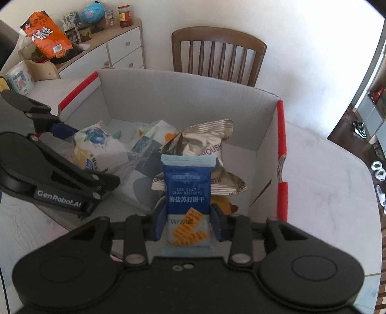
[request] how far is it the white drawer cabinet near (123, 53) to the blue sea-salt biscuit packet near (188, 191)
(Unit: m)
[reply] About 0.933 metres.
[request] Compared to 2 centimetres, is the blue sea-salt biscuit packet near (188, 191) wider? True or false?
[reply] True.
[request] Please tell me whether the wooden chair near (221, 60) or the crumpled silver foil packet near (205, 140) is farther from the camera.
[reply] The wooden chair.
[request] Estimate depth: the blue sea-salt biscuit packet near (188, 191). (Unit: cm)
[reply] About 14.4 centimetres.
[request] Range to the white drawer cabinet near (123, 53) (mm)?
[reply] About 763 millimetres.
